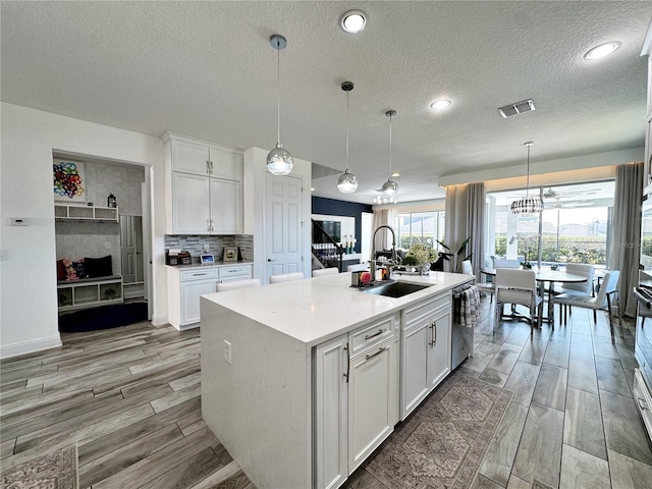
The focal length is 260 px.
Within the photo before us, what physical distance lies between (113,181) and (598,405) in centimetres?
751

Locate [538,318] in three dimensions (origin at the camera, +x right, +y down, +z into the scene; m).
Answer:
(3.10, 1.08, 3.79)

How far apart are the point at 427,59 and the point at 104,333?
4.87 m

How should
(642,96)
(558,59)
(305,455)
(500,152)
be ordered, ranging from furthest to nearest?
(500,152) > (642,96) > (558,59) > (305,455)

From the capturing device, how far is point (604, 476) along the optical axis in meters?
1.46

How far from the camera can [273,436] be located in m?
1.28

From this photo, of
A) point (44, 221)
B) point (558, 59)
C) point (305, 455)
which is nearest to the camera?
point (305, 455)

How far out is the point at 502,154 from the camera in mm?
4609

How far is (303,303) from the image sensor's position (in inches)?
68.0

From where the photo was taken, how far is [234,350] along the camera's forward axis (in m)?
1.52

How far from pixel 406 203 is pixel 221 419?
10107mm

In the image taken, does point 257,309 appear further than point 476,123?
No

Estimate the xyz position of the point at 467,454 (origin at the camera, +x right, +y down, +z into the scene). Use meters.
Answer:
(0.88, 1.31, 1.62)

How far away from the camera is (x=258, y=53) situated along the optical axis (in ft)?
6.59

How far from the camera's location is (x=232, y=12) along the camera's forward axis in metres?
1.65

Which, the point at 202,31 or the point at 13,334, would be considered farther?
the point at 13,334

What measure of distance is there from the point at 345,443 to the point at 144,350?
9.16 ft

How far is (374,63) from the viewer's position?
211cm

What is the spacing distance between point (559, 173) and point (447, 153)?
8.28 ft

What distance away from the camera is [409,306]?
69.1 inches

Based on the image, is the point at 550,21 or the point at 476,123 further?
the point at 476,123

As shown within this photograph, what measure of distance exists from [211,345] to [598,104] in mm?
4370

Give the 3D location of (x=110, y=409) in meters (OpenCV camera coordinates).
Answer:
(-1.68, 1.28, 2.03)
